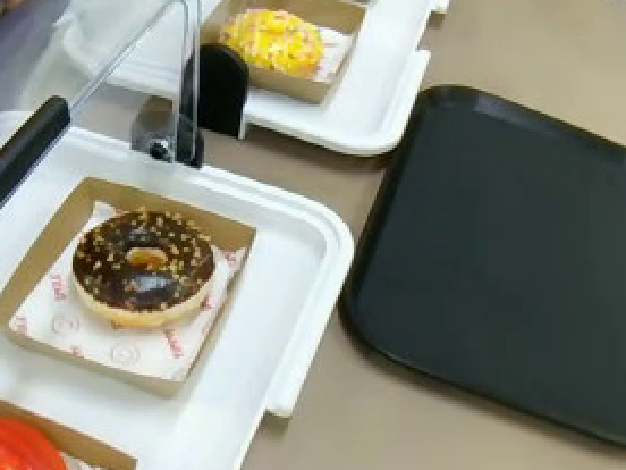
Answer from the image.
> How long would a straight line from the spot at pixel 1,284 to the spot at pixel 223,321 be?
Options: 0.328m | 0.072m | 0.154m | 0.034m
0.154m
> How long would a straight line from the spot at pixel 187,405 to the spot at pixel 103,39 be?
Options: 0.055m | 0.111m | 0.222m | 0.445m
0.222m
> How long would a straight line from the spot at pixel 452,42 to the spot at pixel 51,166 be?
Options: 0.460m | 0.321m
0.460m
